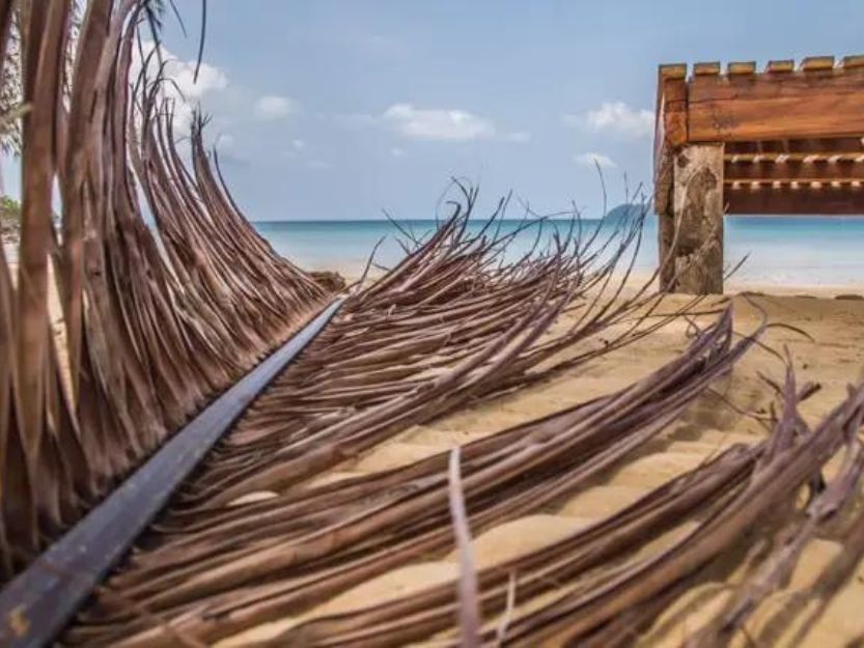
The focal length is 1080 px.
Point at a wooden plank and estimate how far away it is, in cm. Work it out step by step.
Position in the image: (696, 222)
Opposite edges: (692, 293), (701, 144)
Size in the image = √((701 − 692)² + (293 − 144)²) = 149 px
Physical size ≈ 25.0 cm
Depth = focal length × physical size ÷ size in the image = 1080 × 25.0 ÷ 149 = 181.2 cm
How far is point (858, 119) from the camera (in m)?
1.737
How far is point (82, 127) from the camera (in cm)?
84.2
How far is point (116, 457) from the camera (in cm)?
85.5
